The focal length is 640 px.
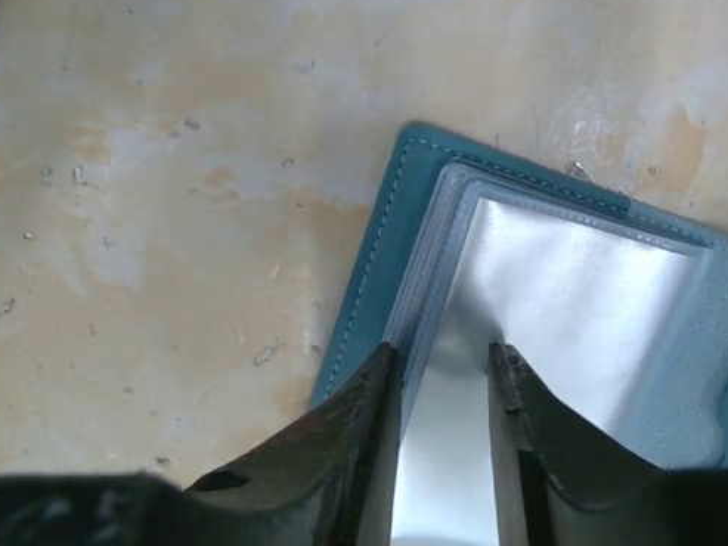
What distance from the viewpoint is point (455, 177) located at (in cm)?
14.3

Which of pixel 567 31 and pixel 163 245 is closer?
pixel 567 31

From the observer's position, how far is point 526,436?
88 mm

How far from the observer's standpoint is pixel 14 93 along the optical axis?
0.489ft

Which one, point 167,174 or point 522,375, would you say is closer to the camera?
point 522,375

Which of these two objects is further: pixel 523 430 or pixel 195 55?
pixel 195 55

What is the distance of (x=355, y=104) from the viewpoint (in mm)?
145

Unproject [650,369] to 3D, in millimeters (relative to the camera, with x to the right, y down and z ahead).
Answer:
(73, 25, 155)

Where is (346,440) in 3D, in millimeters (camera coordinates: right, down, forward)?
(-2, 23, 90)

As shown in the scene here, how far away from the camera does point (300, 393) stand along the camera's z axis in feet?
0.553

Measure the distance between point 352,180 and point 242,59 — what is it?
35mm

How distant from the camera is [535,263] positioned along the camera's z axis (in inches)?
5.71

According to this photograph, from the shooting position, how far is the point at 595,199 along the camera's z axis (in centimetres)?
14.7

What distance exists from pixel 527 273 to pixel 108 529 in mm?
124

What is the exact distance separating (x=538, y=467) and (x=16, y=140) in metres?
0.134

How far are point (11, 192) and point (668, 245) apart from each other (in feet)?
0.498

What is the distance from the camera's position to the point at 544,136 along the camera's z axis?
0.474 feet

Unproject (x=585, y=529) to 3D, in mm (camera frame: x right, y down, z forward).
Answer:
(15, 18, 43)

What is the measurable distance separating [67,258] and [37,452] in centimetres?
5.4

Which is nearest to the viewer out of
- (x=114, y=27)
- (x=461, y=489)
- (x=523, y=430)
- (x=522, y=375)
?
(x=523, y=430)

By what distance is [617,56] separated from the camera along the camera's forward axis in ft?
0.452

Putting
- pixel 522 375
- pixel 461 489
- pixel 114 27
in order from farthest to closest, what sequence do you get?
pixel 461 489
pixel 114 27
pixel 522 375

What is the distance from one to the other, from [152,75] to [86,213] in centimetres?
3.5
